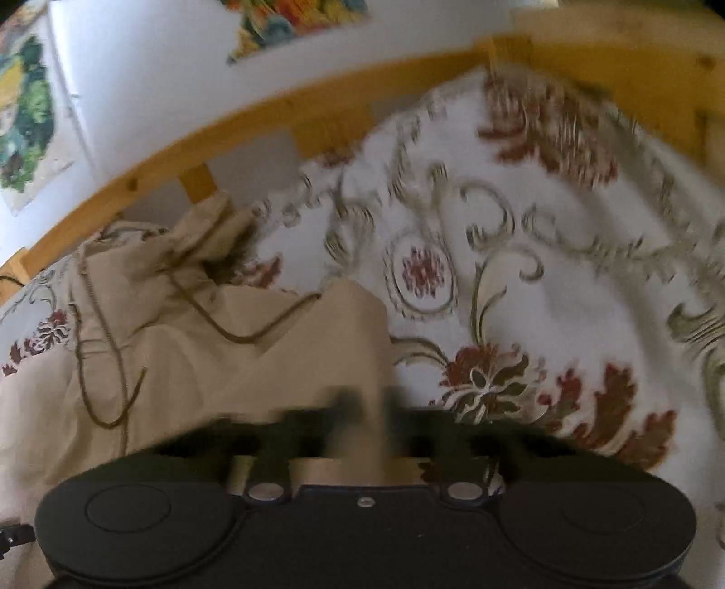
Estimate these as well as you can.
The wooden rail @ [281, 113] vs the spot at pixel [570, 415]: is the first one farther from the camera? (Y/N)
Y
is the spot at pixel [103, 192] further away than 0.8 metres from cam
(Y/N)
N
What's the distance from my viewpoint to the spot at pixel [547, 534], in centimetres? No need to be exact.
4 centimetres
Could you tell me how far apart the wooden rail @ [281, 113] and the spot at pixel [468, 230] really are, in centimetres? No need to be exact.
36 centimetres
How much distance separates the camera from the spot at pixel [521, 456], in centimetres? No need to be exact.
7 centimetres
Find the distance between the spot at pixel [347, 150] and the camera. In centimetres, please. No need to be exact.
44 centimetres
